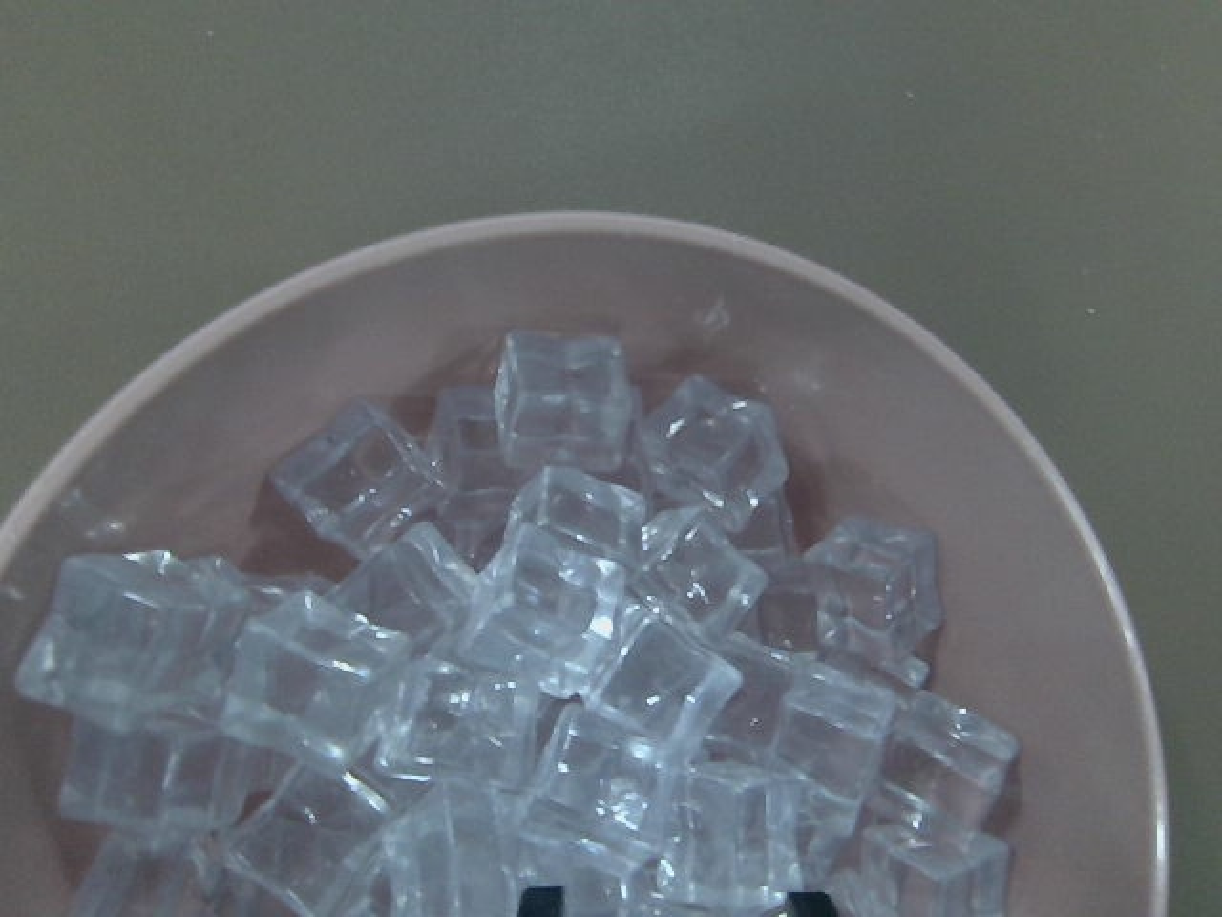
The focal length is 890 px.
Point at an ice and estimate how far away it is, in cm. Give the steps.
Location: (358, 478)
Edge pixels: (309, 524), (411, 438)
Size in pixels = √((411 − 309)² + (524 − 438)²) = 133 px
True size ≈ 2.7 cm
Depth = focal length × true size ÷ size in pixels = 890 × 2.7 ÷ 133 = 18.1 cm
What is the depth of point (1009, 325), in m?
0.283
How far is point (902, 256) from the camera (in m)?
0.276
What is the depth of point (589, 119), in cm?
25.4
